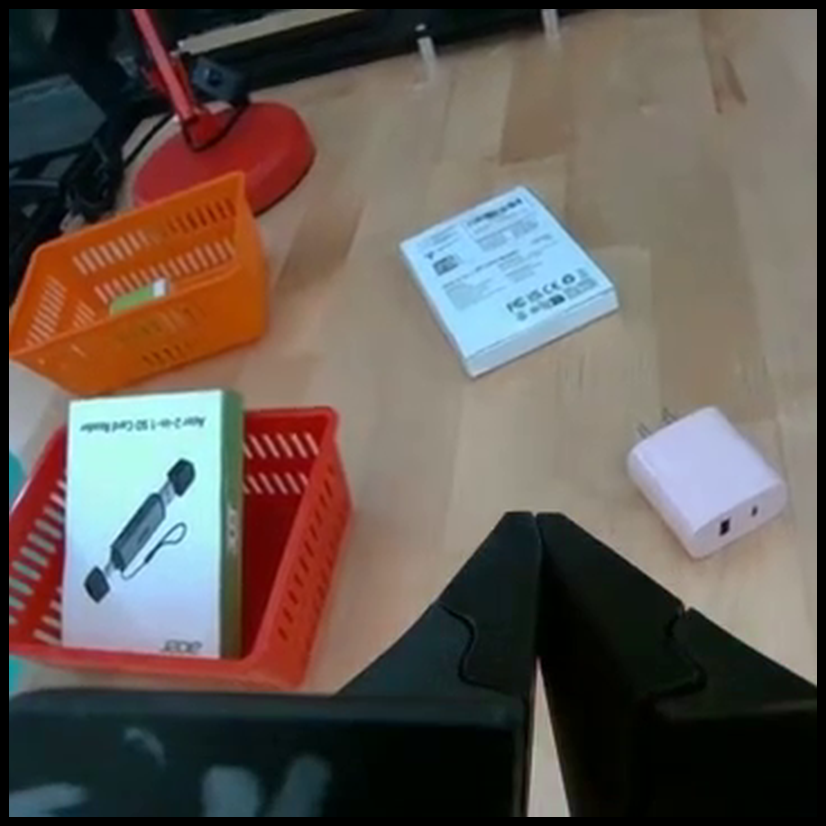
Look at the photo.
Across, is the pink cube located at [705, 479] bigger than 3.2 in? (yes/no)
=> No
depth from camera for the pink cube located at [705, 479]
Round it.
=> 11 in
